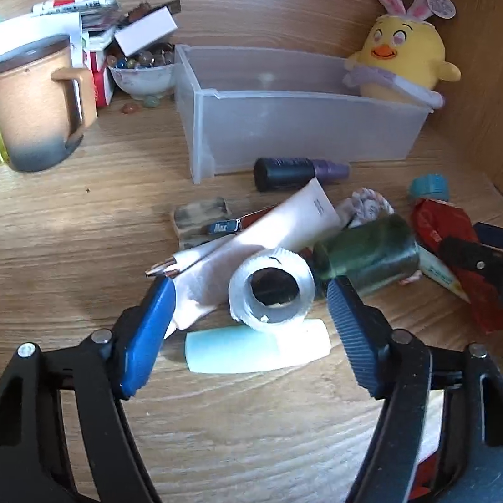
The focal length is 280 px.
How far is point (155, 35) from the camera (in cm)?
27.1
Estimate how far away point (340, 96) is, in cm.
20.8
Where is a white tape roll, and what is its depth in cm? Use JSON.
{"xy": [266, 318], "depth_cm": 11.8}
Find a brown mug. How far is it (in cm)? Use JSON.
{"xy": [41, 99], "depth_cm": 16.4}
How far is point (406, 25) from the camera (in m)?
0.306
